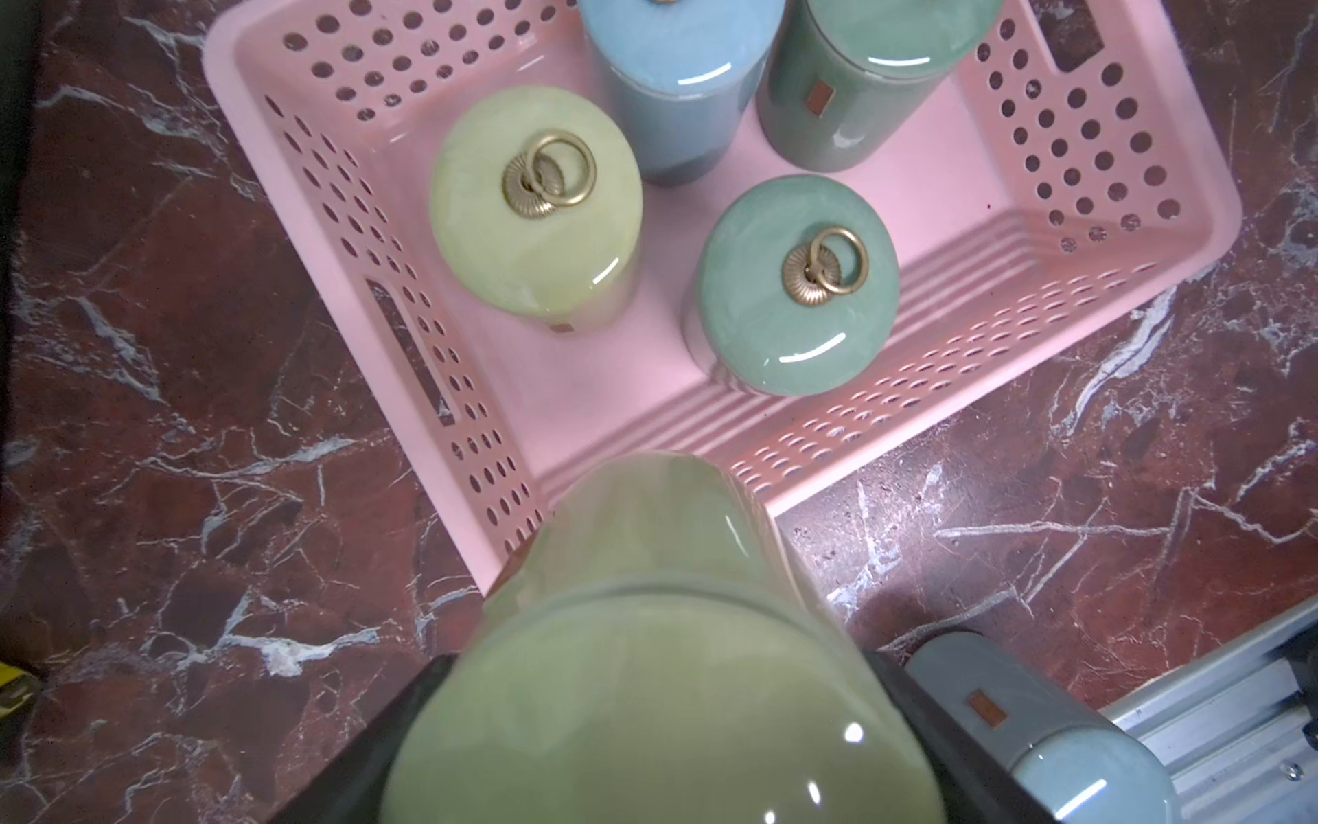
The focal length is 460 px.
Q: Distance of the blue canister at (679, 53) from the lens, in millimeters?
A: I'd estimate 169 millimeters.
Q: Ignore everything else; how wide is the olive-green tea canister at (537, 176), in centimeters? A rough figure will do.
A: My estimate is 8 centimeters.
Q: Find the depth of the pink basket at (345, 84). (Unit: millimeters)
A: Approximately 210 millimeters.
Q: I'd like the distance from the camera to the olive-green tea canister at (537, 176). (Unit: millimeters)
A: Depth: 160 millimeters.
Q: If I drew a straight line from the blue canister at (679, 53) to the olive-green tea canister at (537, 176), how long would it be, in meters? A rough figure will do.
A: Roughly 0.07 meters.
